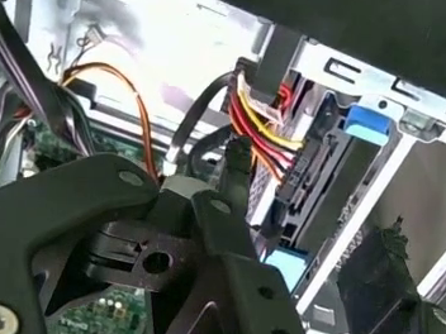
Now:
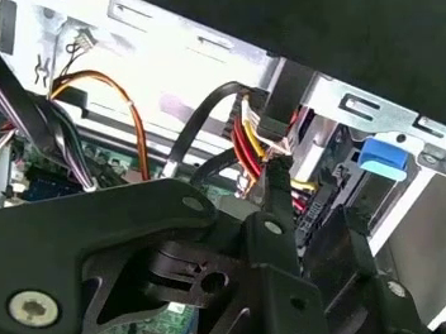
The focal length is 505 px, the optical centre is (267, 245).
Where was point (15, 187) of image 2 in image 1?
[26, 174]
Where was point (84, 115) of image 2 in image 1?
[92, 107]
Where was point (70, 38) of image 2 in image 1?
[80, 33]
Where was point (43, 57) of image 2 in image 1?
[56, 45]
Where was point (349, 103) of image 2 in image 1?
[332, 66]
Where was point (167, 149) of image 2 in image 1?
[169, 140]
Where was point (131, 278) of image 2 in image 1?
moved
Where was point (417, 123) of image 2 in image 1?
[395, 86]
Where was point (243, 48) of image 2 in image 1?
[237, 15]
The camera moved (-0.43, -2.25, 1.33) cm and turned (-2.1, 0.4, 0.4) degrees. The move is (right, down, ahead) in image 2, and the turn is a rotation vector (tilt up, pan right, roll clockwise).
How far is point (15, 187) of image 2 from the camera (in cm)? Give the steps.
In image 1: (26, 174)
Lens distortion: small
Without the rotation = (26, 174) rotated by (2.1, -0.4, -0.4) degrees = (20, 156)
Disparity in y = 156 - 187 = -31 px
Pixels from centre = 156 - 245 = -89 px
Depth = (focal length · move down - pixels from centre · move ahead) / disparity = (505 · (-2.25) - (-89) · 1.33) / (-31) = (-1136.25 - (-118.37)) / (-31) = -1017.88 / (-31) = 32.8 cm
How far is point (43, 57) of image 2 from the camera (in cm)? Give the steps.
In image 1: (56, 45)
Lens distortion: small
Without the rotation = (56, 45) rotated by (2.1, -0.4, -0.4) degrees = (47, 24)
Disparity in y = 24 - 57 = -33 px
Pixels from centre = 24 - 245 = -221 px
Depth = (focal length · move down - pixels from centre · move ahead) / disparity = (505 · (-2.25) - (-221) · 1.33) / (-33) = (-1136.25 - (-293.93)) / (-33) = -842.32 / (-33) = 25.5 cm
